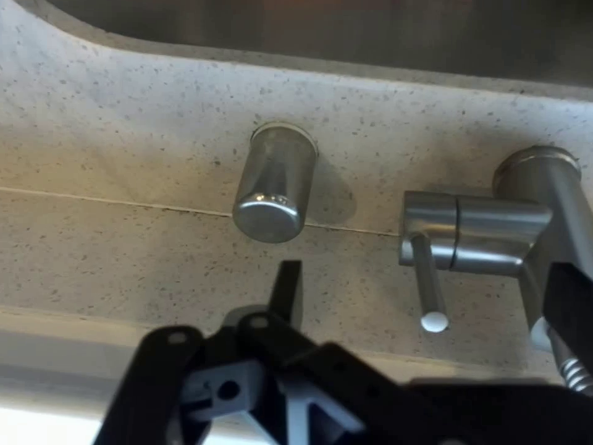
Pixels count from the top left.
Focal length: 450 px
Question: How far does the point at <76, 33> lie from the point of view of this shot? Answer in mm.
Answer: It's roughly 276 mm from the lens.

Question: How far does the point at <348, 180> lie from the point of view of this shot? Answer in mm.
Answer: It's roughly 315 mm from the lens.

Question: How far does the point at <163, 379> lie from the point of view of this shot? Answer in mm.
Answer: It's roughly 95 mm from the lens.

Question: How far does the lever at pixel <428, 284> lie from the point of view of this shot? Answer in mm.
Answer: It's roughly 188 mm from the lens.

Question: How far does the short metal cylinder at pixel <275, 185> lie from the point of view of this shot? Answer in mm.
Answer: It's roughly 258 mm from the lens.

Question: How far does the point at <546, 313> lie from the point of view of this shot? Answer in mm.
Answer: It's roughly 151 mm from the lens.

